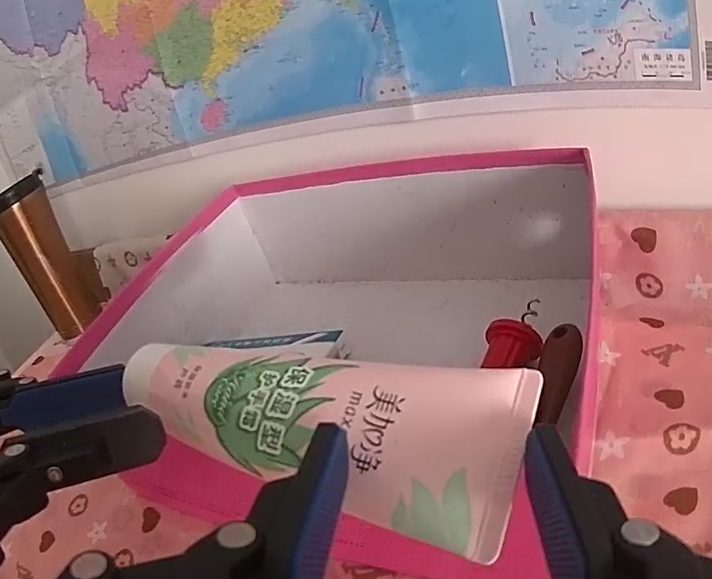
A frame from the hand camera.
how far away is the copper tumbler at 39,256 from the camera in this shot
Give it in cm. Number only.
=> 50.6
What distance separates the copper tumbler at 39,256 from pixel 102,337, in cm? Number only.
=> 29.3
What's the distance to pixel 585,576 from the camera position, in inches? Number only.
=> 2.5
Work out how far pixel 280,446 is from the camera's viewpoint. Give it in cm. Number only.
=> 13.6
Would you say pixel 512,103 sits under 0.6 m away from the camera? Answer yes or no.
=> Yes
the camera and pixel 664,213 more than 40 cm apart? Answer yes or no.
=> No
